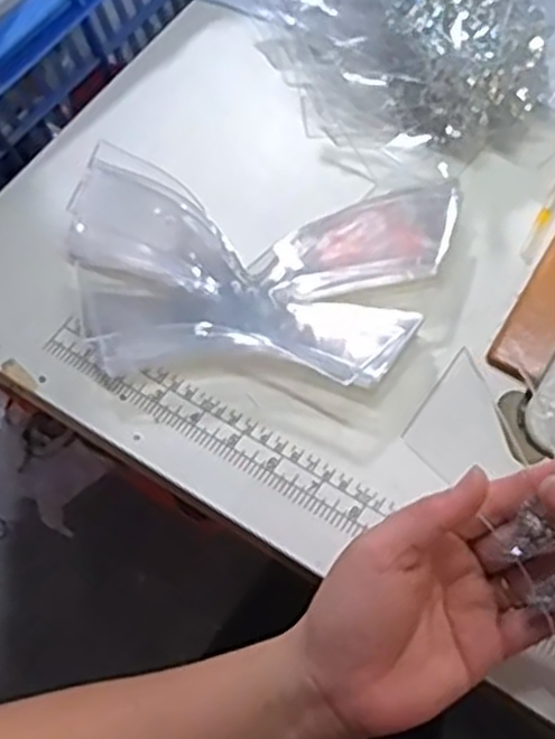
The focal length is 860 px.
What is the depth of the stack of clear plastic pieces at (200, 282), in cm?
49.0
